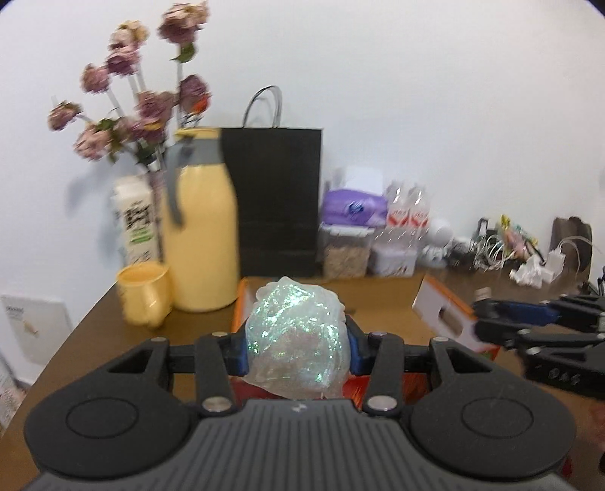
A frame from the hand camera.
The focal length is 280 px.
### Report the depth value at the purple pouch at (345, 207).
about 57 cm

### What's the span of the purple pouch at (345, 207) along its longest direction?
about 13 cm

